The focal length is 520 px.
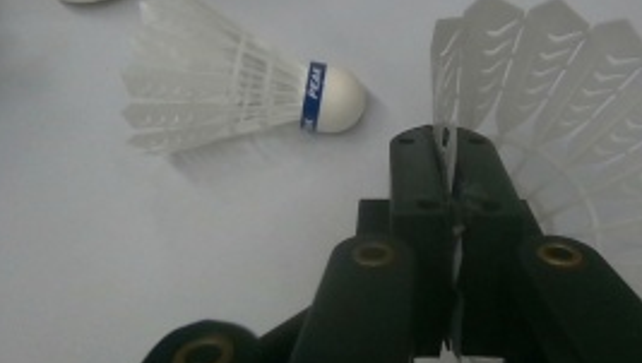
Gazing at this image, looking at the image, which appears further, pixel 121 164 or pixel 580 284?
pixel 121 164

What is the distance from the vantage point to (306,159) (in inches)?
8.08

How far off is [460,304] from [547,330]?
0.020 meters

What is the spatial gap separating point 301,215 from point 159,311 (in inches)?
2.26

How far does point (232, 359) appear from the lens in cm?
6.0

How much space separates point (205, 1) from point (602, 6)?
7.25 inches

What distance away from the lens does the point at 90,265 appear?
0.662ft

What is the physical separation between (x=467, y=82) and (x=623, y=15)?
0.114 metres

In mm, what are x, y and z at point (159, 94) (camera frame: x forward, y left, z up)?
(173, 51, 28)

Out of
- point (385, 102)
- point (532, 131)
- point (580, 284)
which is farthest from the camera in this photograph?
point (385, 102)

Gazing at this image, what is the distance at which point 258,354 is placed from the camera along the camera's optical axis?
6.2 cm

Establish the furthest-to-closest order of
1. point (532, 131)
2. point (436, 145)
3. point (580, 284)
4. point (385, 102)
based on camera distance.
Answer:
point (385, 102) → point (532, 131) → point (436, 145) → point (580, 284)

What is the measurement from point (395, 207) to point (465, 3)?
0.176 metres

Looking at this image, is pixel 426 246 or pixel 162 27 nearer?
pixel 426 246

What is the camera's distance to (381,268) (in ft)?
0.232

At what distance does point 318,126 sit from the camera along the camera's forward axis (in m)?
0.194

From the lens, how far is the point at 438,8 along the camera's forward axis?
0.747 feet

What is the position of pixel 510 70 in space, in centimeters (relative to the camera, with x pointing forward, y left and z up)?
(14.7, -5.6, 3.3)

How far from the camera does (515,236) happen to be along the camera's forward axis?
7.5 centimetres

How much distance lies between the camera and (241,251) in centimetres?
19.3

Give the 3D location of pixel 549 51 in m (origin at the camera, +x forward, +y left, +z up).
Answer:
(0.139, -0.064, 0.036)

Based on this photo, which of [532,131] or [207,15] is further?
[207,15]

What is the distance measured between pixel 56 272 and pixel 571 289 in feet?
0.621
